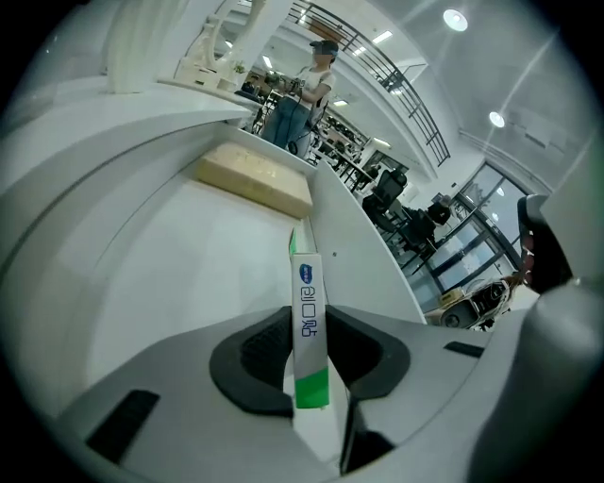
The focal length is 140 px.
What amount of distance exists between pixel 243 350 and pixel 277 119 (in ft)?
5.14

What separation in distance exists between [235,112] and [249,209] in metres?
0.20

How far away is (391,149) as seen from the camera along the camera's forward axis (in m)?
3.86

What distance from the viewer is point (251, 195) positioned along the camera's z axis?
0.26 meters

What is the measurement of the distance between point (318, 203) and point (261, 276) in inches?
8.09

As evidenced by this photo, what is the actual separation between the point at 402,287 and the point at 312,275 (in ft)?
0.32

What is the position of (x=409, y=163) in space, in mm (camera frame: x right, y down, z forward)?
(3705, -2670, 4018)

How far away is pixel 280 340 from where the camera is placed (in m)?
0.08

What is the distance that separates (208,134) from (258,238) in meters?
0.24

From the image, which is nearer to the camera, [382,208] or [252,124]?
[252,124]

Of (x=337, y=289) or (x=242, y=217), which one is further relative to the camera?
(x=242, y=217)

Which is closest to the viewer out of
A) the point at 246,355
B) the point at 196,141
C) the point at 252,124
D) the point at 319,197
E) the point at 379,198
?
the point at 246,355

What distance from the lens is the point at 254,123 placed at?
4.011 feet

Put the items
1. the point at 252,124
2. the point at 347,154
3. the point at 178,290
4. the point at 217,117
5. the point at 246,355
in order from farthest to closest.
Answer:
the point at 347,154
the point at 252,124
the point at 217,117
the point at 178,290
the point at 246,355

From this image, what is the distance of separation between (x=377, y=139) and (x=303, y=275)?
5.43 m

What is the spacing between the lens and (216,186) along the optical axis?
234mm

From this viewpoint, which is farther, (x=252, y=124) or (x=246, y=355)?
(x=252, y=124)

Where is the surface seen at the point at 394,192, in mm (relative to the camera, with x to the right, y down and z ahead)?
(1352, -697, 1886)

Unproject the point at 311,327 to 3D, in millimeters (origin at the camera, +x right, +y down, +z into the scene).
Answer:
(5, 61, 88)

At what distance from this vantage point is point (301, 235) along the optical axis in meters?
0.28

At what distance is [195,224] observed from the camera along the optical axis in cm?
17.2

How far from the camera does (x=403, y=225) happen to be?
2.22 metres

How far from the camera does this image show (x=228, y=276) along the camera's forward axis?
0.15 meters
